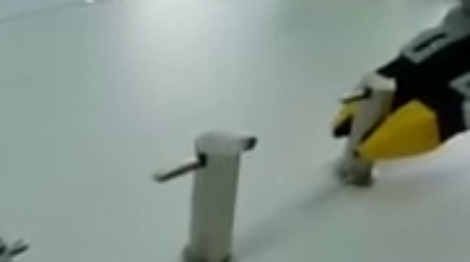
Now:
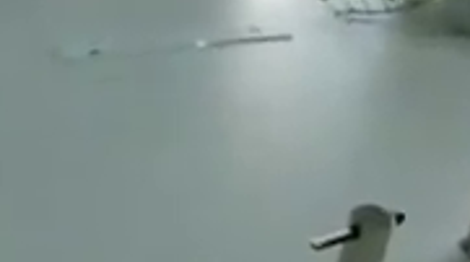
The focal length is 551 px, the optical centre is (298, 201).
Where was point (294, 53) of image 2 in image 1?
[168, 2]
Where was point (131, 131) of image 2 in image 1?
[0, 94]
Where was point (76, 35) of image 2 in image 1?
out of view
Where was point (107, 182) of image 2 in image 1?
out of view
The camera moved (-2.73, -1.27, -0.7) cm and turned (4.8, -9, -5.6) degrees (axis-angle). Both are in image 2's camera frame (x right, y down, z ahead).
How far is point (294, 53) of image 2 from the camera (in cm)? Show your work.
In image 1: (168, 2)
Lens distortion: too large to triangulate
Depth by eye ≈ 61.9 cm
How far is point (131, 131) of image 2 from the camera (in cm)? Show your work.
In image 1: (0, 94)
Lens distortion: too large to triangulate
Depth by eye ≈ 40.3 cm
